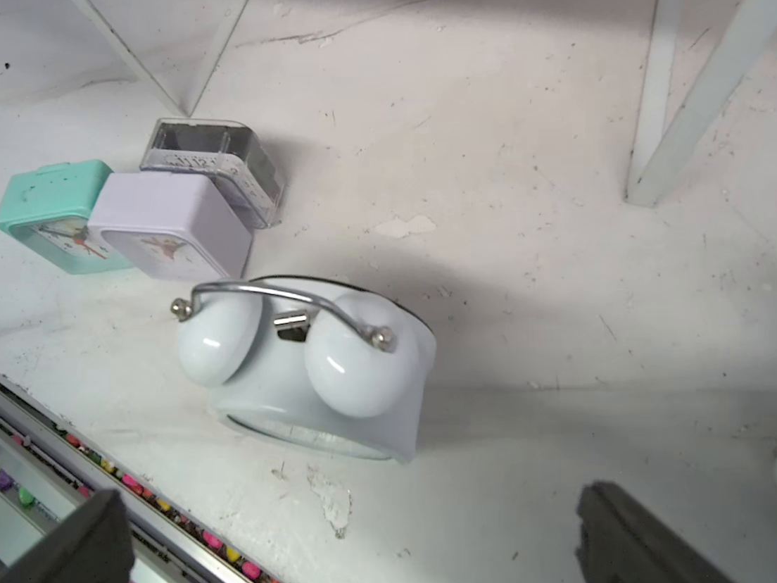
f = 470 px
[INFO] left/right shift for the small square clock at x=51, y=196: left by 16.0 centimeters
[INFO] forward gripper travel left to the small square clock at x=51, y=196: 16.9 centimeters
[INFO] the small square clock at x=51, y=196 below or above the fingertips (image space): above
